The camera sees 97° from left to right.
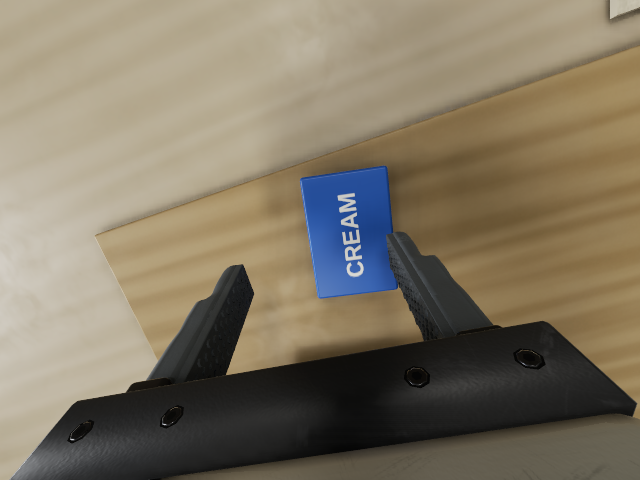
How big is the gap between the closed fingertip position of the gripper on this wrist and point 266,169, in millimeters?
96

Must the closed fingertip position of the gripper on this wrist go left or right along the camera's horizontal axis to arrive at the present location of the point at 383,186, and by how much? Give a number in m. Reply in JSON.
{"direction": "right", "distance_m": 0.039}

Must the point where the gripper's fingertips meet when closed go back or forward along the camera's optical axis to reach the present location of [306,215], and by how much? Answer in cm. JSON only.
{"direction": "forward", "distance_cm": 2.2}

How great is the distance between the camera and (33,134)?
0.210 m

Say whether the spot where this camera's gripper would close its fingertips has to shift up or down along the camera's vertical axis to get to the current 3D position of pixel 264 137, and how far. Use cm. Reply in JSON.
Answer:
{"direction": "up", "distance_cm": 8.8}

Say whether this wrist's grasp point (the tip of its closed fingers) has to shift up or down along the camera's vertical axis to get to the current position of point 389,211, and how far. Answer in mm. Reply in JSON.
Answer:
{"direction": "up", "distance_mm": 31}

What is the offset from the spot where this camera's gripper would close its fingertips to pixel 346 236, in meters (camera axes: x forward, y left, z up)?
(0.024, -0.018, 0.016)

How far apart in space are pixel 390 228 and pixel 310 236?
0.049m

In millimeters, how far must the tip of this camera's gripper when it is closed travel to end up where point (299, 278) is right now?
72

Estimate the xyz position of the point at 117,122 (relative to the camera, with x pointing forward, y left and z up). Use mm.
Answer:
(207, 148, 86)

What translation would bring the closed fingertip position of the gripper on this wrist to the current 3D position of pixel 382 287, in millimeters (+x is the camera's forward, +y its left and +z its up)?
(30, -42, -17)

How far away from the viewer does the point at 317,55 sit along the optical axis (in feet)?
0.635

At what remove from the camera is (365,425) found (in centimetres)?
4.8

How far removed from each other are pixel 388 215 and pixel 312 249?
5.1 cm

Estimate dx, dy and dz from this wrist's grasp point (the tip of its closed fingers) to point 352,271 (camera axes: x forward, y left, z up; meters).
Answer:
(0.028, -0.022, -0.007)

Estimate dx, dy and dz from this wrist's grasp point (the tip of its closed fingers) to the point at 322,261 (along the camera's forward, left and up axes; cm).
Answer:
(2.8, -0.3, 0.0)

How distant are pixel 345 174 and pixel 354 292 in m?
0.075

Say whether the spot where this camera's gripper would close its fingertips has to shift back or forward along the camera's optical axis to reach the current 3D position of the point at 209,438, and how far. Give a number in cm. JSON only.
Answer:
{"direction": "back", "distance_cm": 10.0}

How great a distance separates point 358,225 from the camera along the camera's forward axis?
6.85 inches

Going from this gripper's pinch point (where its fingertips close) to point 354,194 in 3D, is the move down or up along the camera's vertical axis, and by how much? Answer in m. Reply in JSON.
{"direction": "up", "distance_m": 0.041}
